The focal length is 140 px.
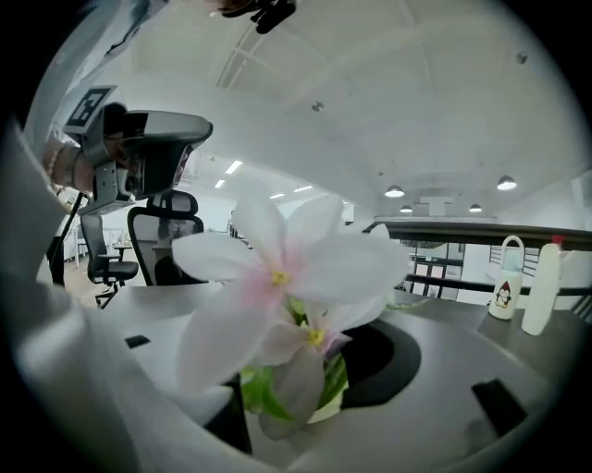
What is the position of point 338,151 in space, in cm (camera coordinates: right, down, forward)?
(112.0, -223.4, 336.1)

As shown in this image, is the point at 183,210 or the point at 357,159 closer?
the point at 183,210

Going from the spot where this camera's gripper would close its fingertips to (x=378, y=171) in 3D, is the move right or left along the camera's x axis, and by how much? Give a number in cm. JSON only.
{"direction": "right", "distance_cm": 266.3}

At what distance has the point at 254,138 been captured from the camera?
7.503ft

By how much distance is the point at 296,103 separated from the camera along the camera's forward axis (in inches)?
83.82

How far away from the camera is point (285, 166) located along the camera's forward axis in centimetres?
285.1

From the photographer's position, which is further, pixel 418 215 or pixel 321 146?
pixel 418 215

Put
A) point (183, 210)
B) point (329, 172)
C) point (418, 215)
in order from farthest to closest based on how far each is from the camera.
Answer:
point (418, 215)
point (329, 172)
point (183, 210)

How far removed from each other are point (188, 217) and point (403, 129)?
4.069 metres

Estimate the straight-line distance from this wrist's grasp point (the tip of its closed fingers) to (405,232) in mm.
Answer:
589

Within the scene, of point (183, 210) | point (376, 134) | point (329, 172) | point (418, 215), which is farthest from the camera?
point (418, 215)

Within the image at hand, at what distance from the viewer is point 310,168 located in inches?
125.39

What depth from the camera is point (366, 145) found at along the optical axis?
3.018 metres

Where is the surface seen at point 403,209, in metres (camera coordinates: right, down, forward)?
(4.371, -0.994, 4.824)

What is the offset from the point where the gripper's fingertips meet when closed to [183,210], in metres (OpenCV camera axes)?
(-0.700, -0.200, 0.619)

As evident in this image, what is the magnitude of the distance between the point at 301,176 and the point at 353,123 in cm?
172.6

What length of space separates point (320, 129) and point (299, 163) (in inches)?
40.04

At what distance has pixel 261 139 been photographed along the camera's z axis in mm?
2350

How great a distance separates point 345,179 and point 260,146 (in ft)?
8.884

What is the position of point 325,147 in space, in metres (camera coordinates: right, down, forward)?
(0.713, -2.160, 3.123)

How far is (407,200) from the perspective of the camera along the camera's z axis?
5024mm

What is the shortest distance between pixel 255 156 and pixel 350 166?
2847 mm

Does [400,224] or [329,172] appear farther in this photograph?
[329,172]

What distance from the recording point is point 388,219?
244.89 inches

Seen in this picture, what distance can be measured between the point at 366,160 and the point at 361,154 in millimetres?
306

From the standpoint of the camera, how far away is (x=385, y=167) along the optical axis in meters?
3.671
